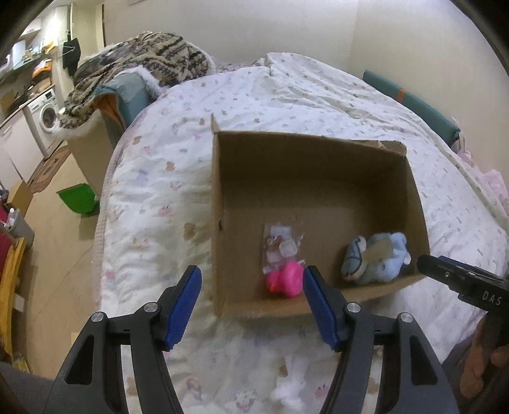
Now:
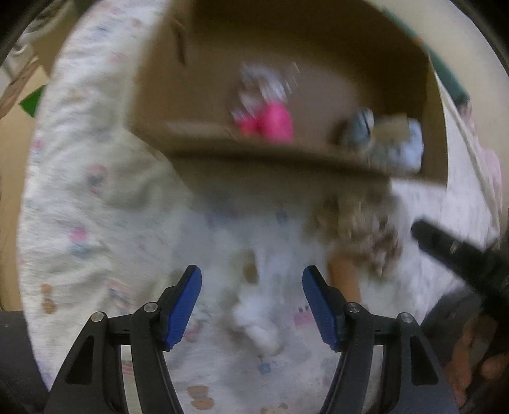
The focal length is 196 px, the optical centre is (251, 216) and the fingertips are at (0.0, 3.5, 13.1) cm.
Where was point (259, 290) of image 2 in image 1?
[289, 378]
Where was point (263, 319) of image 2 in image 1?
[292, 394]
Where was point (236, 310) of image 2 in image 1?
[275, 391]
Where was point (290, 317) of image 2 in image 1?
[312, 392]
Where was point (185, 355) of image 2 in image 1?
out of view
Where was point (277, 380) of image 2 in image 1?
out of view
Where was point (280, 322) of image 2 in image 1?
[304, 396]
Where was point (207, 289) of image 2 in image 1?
[257, 381]
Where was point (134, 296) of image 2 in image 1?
[206, 387]
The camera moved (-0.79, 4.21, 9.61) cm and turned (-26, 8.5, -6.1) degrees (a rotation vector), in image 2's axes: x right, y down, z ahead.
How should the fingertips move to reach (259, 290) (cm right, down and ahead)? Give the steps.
Same point in image 1: (289, 378)
Lens distortion: too large to triangulate
Depth ≈ 12.5 cm
Right of the camera ≈ 0.5 cm
Down from the camera ≈ 5.0 cm
From the fingertips = (right, down, depth) - fingertips = (0.5, 5.0, 12.5) - (0.0, 3.5, 13.1) = (0.5, 1.5, -0.6) cm
Is that point where the fingertips would close? maybe
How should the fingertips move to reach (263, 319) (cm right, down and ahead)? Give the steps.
Same point in image 1: (292, 394)
Lens distortion: too large to triangulate
Depth ≈ 11.5 cm
Right of the camera ≈ 0.8 cm
Down from the camera ≈ 6.7 cm
From the fingertips = (right, down, depth) - fingertips = (0.8, 6.7, 11.5) - (0.0, 3.5, 13.1) = (0.8, 3.2, -1.6) cm
Is that point where the fingertips would close? no
